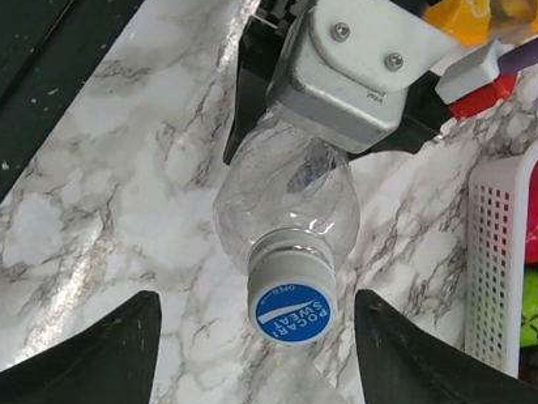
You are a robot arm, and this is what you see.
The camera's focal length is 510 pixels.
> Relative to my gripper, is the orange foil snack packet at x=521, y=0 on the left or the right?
Right.
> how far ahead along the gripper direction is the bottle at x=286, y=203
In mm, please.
52 millimeters.
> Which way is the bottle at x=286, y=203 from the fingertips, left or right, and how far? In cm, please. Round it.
Right: 1 centimeter.
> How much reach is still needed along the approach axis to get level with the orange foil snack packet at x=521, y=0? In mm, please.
320 millimeters.
